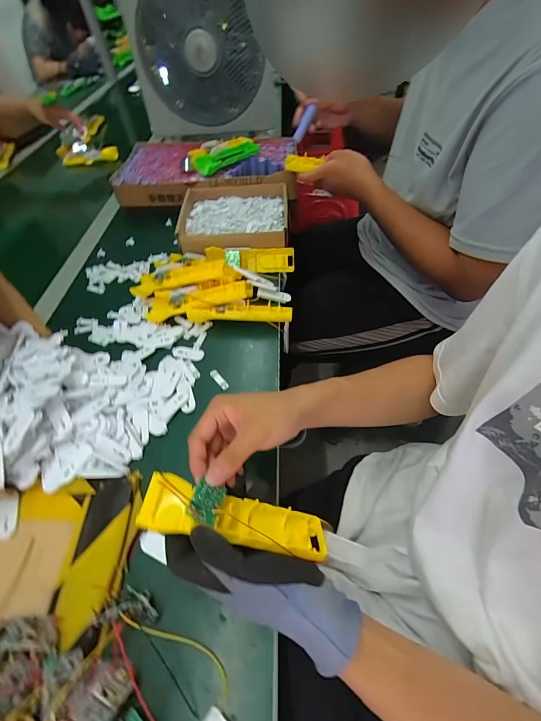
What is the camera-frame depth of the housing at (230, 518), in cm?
29.5
